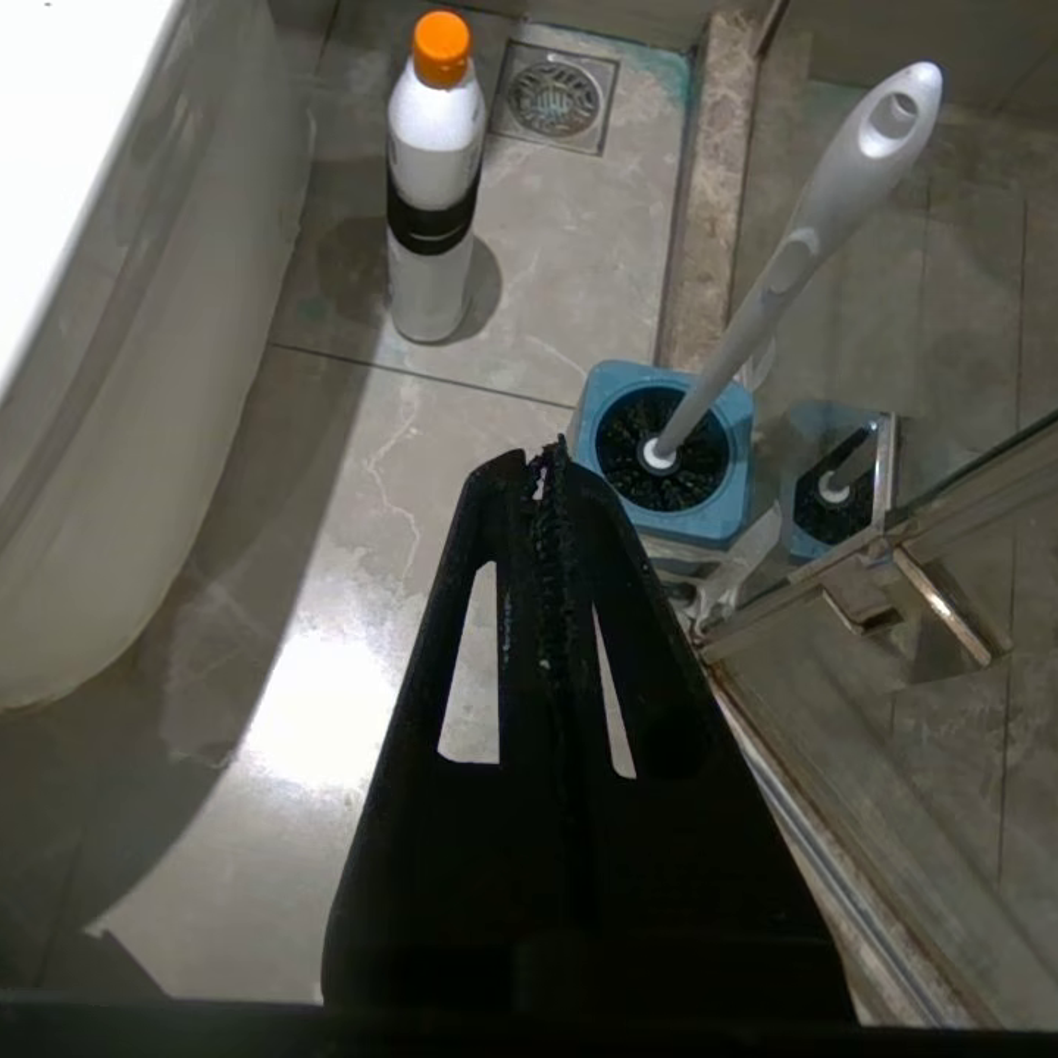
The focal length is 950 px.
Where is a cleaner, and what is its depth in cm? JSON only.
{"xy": [434, 175], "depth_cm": 55.6}
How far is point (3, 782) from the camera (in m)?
0.650
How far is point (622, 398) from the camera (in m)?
0.560
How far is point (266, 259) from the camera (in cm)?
70.7
